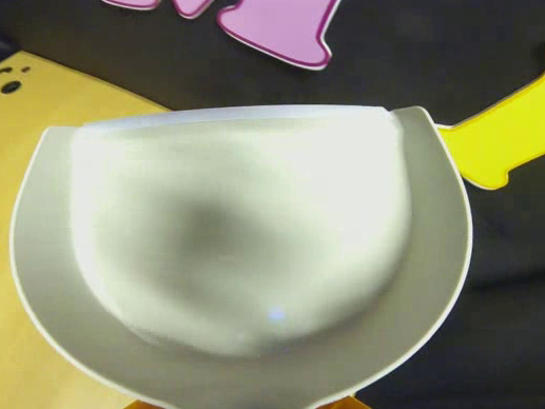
Query: Looking at this photo, what's the depth of the white dustpan at (245,239)?
Result: about 6.3 inches
Query: Please report the distance between the lens and the surface at (217,59).
Result: about 15.9 inches
Query: At what distance from the camera does the surface at (60,226) appear?
Result: about 5.8 inches
Query: Of the surface at (445,13) and the surface at (49,211), which has the smaller depth?
Result: the surface at (49,211)
Query: I need to know: is the surface at (101,323) over 3.1 inches from the camera?
Result: yep
Query: Of the two, the surface at (450,26) and the surface at (205,70), which one is farther back?
Result: the surface at (205,70)
Query: Please estimate how far the white dustpan at (245,239) lies from the surface at (205,70).
Result: about 14.4 inches
